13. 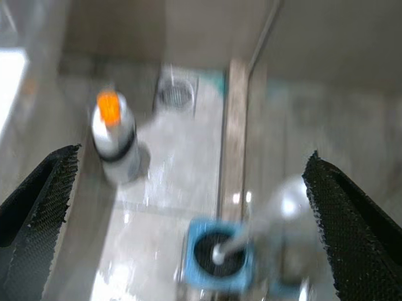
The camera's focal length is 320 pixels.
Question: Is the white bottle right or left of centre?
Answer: Left.

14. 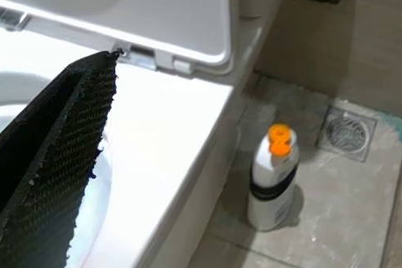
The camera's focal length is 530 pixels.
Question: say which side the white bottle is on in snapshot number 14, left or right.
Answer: Right.

